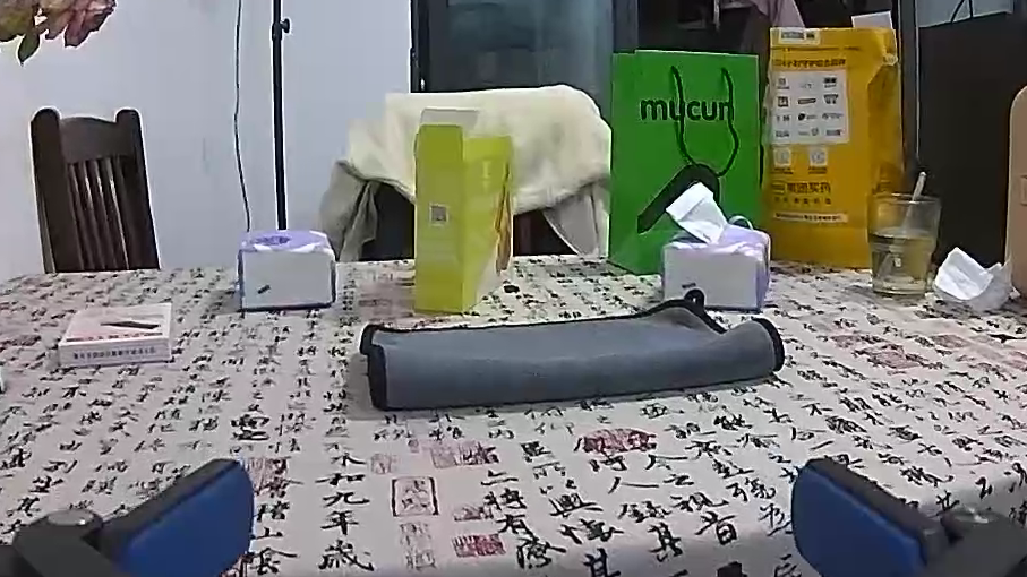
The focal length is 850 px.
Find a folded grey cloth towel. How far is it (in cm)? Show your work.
Pixel: (570, 365)
Endpoints: (366, 376), (777, 330)
Size in pixels = √((777 − 366)² + (376 − 330)²) = 414 px
Real size ≈ 29.4 cm
Depth = focal length × real size ÷ size in pixels = 850 × 29.4 ÷ 414 = 60.4 cm
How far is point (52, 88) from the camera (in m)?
1.166
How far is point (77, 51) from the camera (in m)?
1.270
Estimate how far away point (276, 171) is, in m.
2.142
